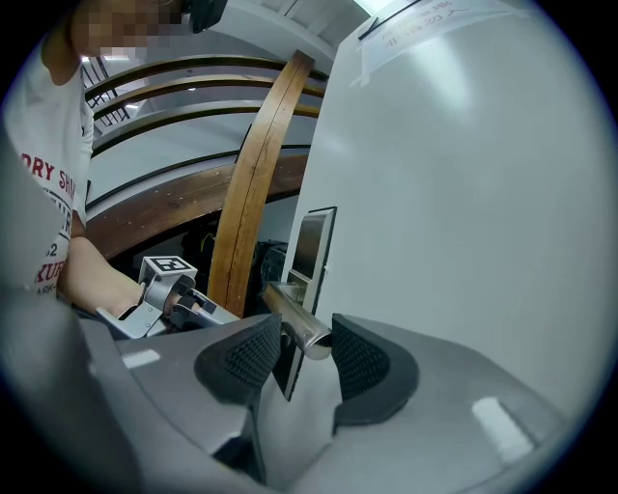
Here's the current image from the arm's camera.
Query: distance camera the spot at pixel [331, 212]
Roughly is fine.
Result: 20 centimetres from the camera.
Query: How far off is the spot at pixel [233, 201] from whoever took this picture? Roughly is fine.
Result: I'd estimate 50 centimetres.
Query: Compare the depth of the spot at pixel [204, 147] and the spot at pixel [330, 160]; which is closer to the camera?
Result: The closer one is the spot at pixel [330, 160].
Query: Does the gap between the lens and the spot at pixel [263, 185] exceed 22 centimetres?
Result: yep
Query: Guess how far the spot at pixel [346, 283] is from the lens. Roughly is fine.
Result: I'd estimate 16 centimetres.
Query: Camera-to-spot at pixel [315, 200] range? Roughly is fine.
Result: 24 centimetres from the camera.
